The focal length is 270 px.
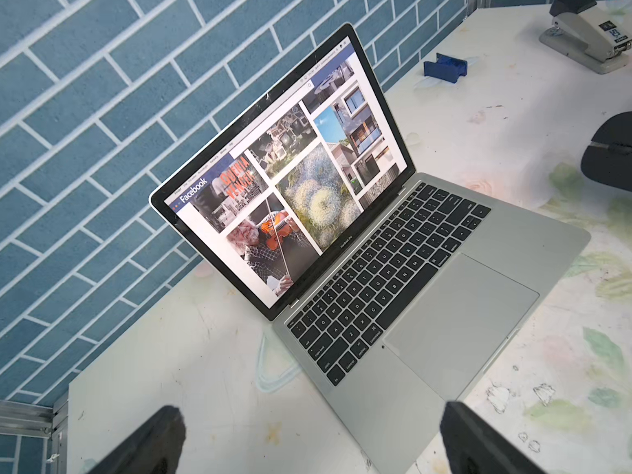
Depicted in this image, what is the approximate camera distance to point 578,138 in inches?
14.28

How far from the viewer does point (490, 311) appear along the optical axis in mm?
281

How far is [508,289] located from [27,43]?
57.2cm

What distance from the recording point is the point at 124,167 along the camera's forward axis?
401mm

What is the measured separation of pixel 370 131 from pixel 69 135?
386 mm

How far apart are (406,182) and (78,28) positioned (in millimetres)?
443

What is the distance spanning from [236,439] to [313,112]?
0.368m

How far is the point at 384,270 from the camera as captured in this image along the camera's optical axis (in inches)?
13.92

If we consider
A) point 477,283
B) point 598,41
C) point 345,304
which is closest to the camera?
point 477,283

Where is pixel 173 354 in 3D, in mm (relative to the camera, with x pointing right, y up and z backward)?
(-223, -172, -419)

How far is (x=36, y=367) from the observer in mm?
449

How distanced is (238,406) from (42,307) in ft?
1.169

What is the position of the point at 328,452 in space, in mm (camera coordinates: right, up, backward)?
(13, -204, -268)

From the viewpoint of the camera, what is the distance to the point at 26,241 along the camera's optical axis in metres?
0.375

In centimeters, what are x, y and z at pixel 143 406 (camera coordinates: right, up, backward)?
(-25.2, -23.1, -38.6)

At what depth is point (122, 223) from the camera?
1.411 ft

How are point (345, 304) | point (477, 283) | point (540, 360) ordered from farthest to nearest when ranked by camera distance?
1. point (345, 304)
2. point (477, 283)
3. point (540, 360)

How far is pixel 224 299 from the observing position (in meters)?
0.443

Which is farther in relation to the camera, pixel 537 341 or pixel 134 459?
pixel 537 341

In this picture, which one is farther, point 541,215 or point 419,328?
point 541,215

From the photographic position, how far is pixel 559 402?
0.749 ft

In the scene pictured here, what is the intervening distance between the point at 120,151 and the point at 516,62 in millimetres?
653

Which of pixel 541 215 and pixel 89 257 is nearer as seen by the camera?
pixel 541 215
